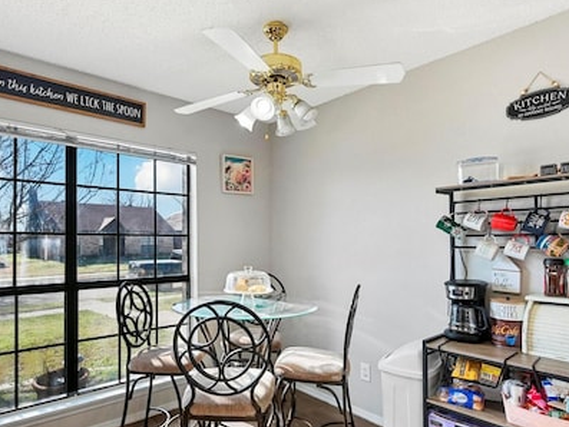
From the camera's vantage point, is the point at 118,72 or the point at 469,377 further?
the point at 118,72

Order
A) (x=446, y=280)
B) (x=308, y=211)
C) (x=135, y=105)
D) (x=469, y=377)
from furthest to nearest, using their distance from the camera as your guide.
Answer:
(x=308, y=211)
(x=135, y=105)
(x=446, y=280)
(x=469, y=377)

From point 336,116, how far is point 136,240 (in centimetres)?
188

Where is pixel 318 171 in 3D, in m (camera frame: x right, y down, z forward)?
(0.28, -0.35, 3.40)

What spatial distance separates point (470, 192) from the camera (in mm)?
2426

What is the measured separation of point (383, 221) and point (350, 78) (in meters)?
1.30

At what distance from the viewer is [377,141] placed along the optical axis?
9.75ft

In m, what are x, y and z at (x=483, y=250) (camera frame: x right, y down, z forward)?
(1.11, 0.21, 2.26)

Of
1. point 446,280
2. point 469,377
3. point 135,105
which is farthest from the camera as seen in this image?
point 135,105

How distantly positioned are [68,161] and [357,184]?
6.97ft

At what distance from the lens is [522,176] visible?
2080 millimetres

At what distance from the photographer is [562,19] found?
2.17 metres

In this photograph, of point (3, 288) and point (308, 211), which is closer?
point (3, 288)

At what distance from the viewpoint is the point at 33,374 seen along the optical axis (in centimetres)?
245

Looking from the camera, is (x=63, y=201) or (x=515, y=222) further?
(x=63, y=201)

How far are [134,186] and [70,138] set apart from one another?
58cm

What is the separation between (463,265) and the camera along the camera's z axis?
7.98ft

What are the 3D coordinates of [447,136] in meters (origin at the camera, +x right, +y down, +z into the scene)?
(1.02, -0.47, 2.58)

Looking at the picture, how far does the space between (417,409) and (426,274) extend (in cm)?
84

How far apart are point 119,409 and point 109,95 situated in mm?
2256

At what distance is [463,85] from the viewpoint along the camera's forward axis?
8.29 feet

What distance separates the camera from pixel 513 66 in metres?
2.33

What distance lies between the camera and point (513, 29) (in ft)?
7.61
